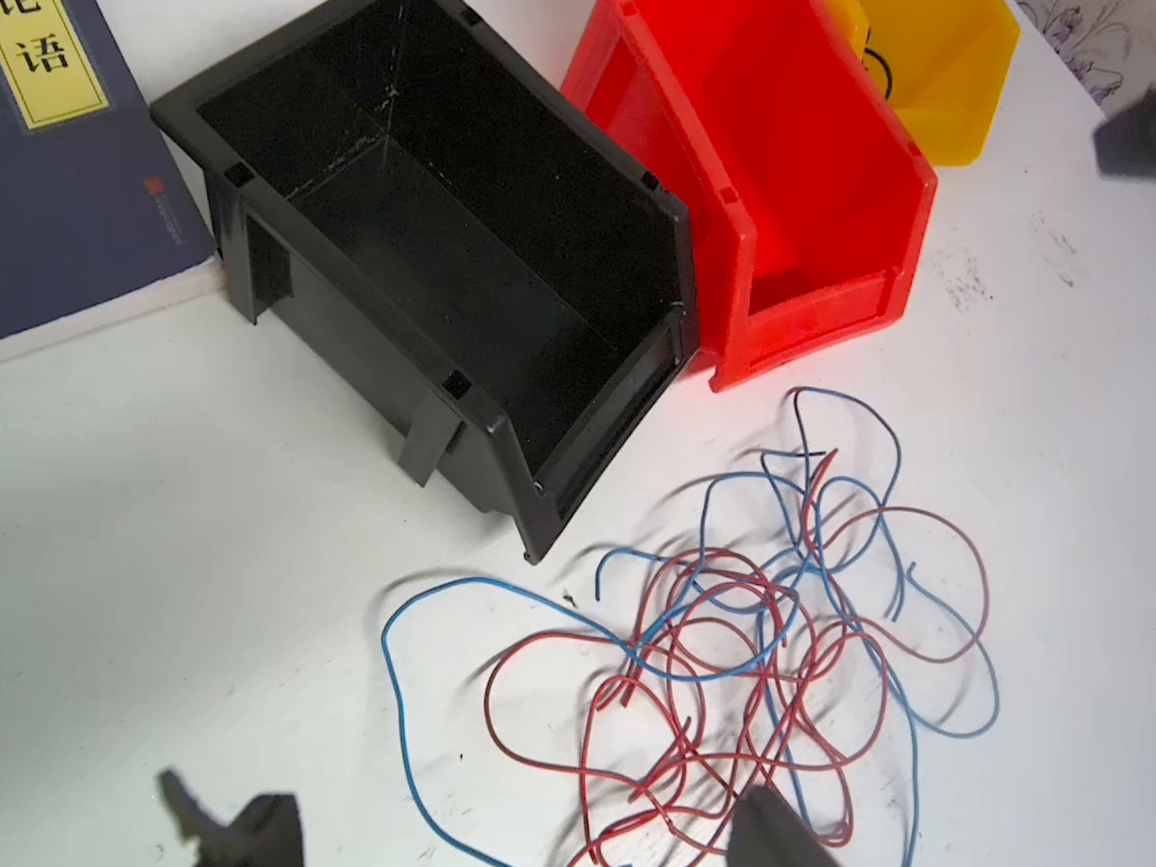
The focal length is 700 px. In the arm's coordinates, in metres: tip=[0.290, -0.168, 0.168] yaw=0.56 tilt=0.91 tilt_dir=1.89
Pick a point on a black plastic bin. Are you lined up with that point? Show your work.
Black plastic bin: pixel (438, 221)
Where the gripper would land if lowered straight down: (382, 778)
Error right in the picture ≈ 0.008 m
Error up in the picture ≈ 0.214 m
Picture right, in the arm's axes = (cos(yaw), sin(yaw)) = (cos(0.56), sin(0.56)) = (0.847, 0.531)
Picture up, in the arm's axes = (-sin(yaw), cos(yaw)) = (-0.531, 0.847)
Move = error right × picture right + error up × picture up = 0.008 × (0.847, 0.531) + 0.214 × (-0.531, 0.847) = (-0.107, 0.186) m
Goal = tip + move = (0.290, -0.168) + (-0.107, 0.186) = (0.183, 0.018) m
Distance to move = √((-0.107)² + 0.186²) = 0.215 m
Lined up (within 0.02 m)? 0.215 ≥ 0.02, so no
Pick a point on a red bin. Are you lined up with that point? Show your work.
Red bin: pixel (714, 75)
Where the gripper would land if lowered straight down: (382, 778)
Error right in the picture ≈ 0.155 m
Error up in the picture ≈ 0.330 m
Picture right, in the arm's axes = (cos(yaw), sin(yaw)) = (cos(0.56), sin(0.56)) = (0.847, 0.531)
Picture up, in the arm's axes = (-sin(yaw), cos(yaw)) = (-0.531, 0.847)
Move = error right × picture right + error up × picture up = 0.155 × (0.847, 0.531) + 0.330 × (-0.531, 0.847) = (-0.044, 0.362) m
Goal = tip + move = (0.290, -0.168) + (-0.044, 0.362) = (0.246, 0.194) m
Distance to move = √((-0.044)² + 0.362²) = 0.365 m
Lined up (within 0.02 m)? 0.365 ≥ 0.02, so no
